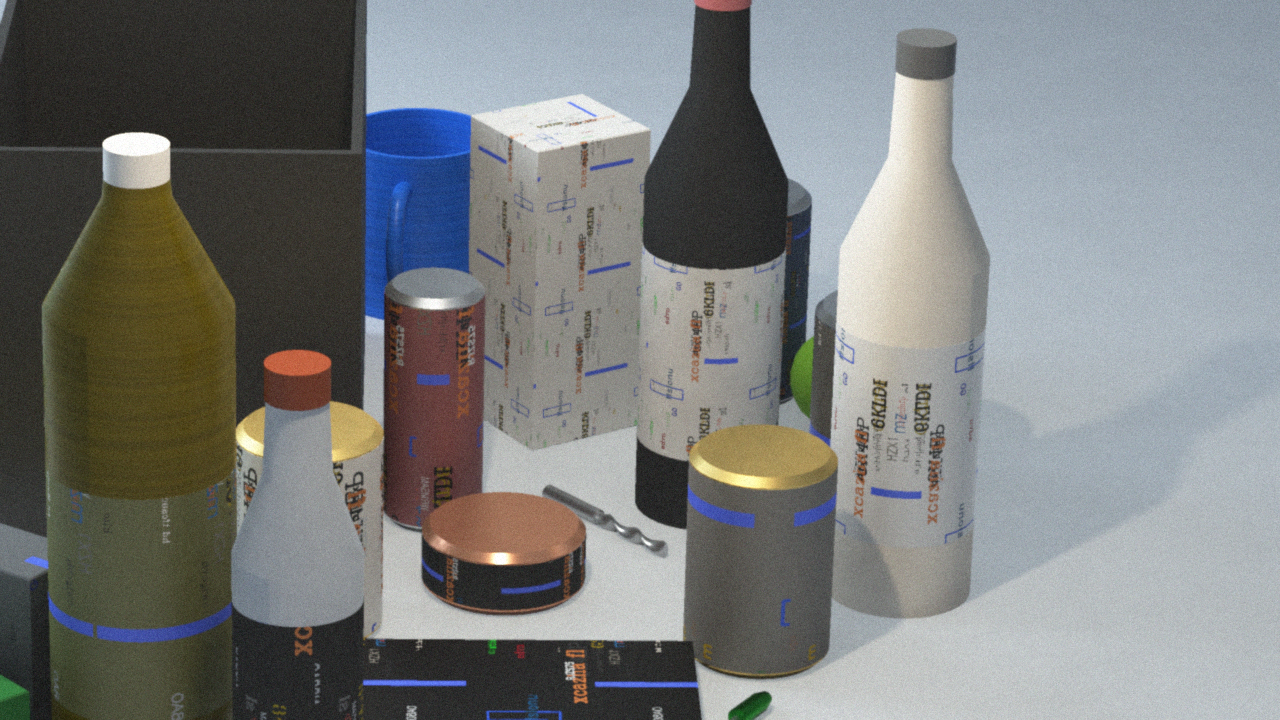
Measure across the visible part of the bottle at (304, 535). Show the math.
True size ≈ 5.3 cm
Endpoints: (238, 535), (357, 535)
Apparent size = 357 - 238 = 119 px
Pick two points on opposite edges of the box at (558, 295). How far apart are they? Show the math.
True size ≈ 19.2 cm
Endpoints: (556, 444), (561, 98)
Apparent size = √((561 - 556)² + (444 - 98)²) = 346 px
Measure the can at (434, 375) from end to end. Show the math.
True size ≈ 12.8 cm
Endpoints: (433, 510), (435, 268)
Apparent size = √((435 - 433)² + (510 - 268)²) = 242 px
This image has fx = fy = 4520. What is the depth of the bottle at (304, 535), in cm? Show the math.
Distance from the camera = focal length · true size / apparent size = 4520 · 5.3 / 119 = 201.3 cm
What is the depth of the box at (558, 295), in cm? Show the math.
Distance from the camera = focal length · true size / apparent size = 4520 · 19.2 / 346 = 250.8 cm
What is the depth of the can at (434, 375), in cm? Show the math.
Distance from the camera = focal length · true size / apparent size = 4520 · 12.8 / 242 = 239.1 cm
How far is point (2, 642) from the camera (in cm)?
215.0
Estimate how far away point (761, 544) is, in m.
2.219
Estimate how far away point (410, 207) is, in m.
2.649
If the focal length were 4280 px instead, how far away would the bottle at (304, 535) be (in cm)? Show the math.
Distance from the camera = focal length · true size / apparent size = 4280 · 5.3 / 119 = 190.6 cm
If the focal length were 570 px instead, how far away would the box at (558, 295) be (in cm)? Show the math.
Distance from the camera = focal length · true size / apparent size = 570 · 19.2 / 346 = 31.6 cm
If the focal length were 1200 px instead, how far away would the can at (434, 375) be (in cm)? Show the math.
Distance from the camera = focal length · true size / apparent size = 1200 · 12.8 / 242 = 63.5 cm
